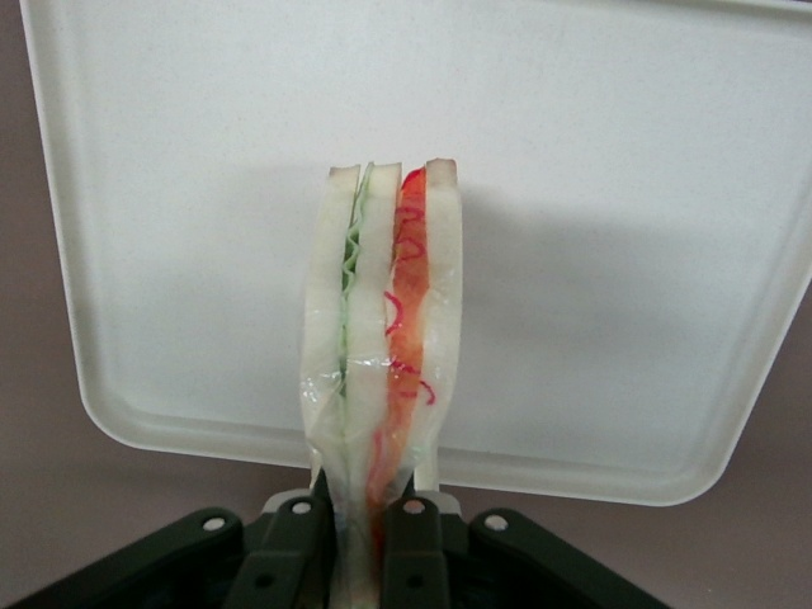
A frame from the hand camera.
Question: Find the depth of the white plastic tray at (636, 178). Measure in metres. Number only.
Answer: 0.240

